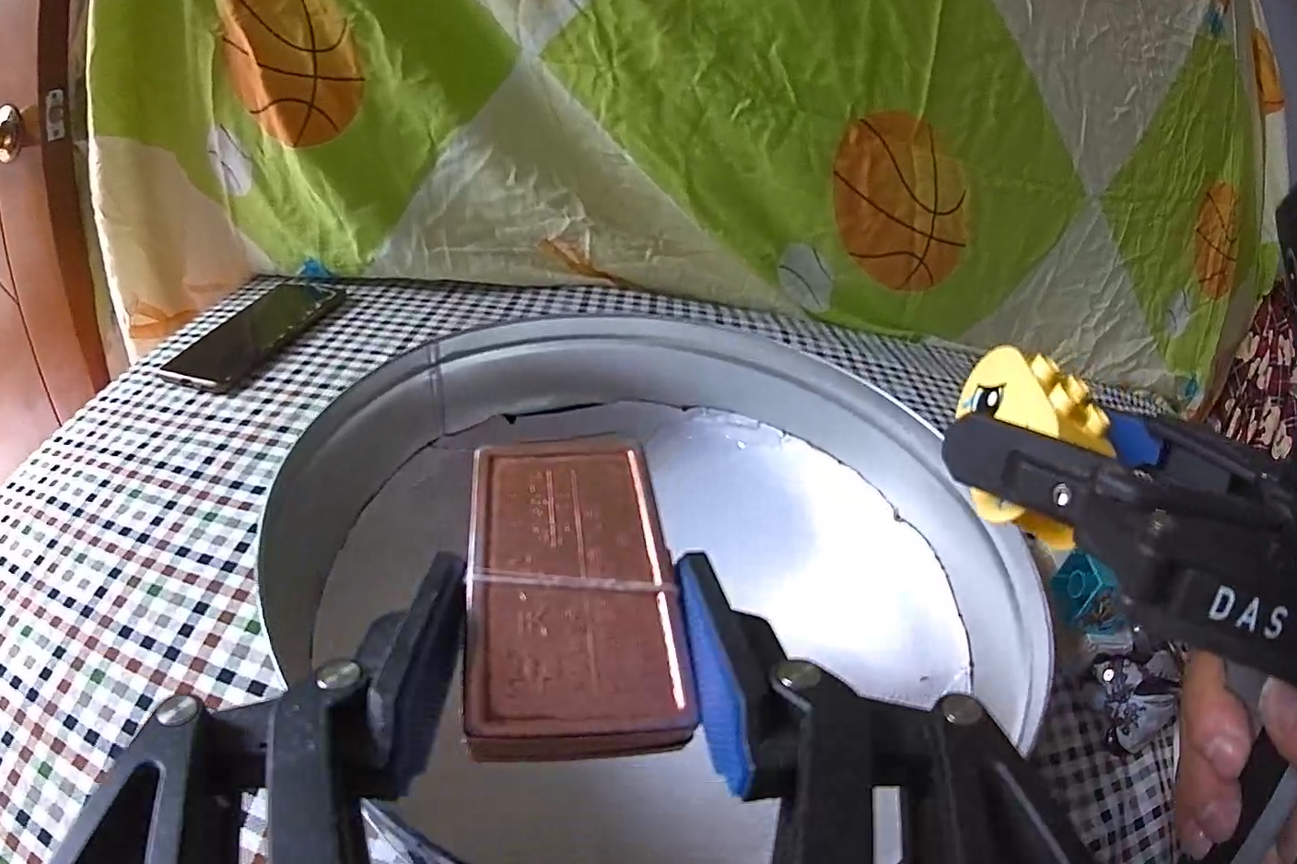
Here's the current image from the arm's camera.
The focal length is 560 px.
Q1. Panning which way, right or left, would bring the phone @ [255, 335] through the centre of the view before it exits?
A1. left

Q2. Would the right arm have the shorter reach to the round metal pan @ [366, 460], if arms stood at the photo's left and right edges?
A2. no

